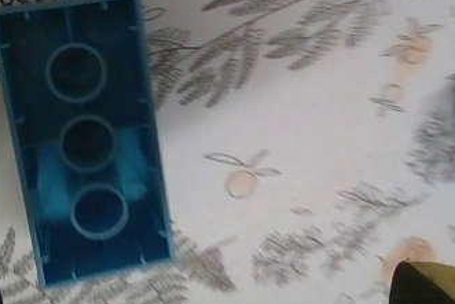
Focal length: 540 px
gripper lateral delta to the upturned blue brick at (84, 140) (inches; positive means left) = 1
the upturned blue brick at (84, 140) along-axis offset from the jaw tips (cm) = 3
